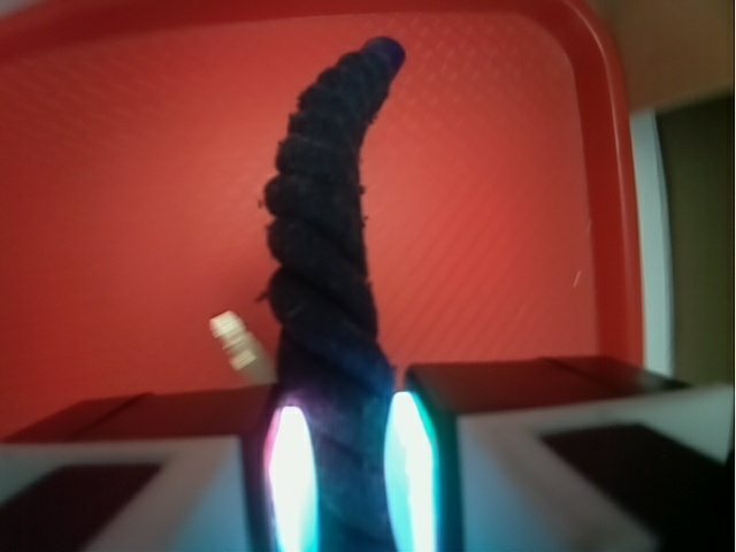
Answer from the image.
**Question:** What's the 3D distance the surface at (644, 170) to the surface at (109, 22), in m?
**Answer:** About 0.268 m.

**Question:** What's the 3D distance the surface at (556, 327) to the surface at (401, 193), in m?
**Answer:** About 0.113 m.

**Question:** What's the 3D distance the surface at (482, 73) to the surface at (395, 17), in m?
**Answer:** About 0.050 m.

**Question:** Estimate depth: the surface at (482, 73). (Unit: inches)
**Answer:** The camera is 7.2 in from the surface at (482, 73).

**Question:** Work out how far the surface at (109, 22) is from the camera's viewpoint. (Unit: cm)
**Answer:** It's 14.8 cm away.

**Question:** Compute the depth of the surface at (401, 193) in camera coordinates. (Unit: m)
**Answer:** It's 0.182 m away.

